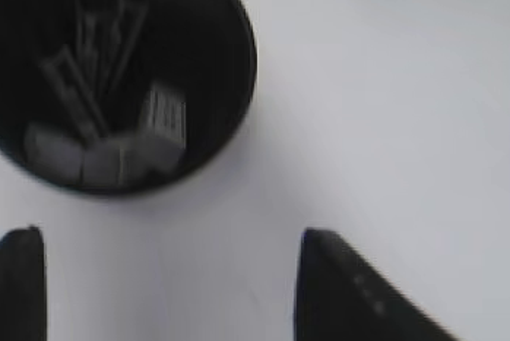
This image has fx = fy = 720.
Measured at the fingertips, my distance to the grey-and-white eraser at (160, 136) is 3 inches.
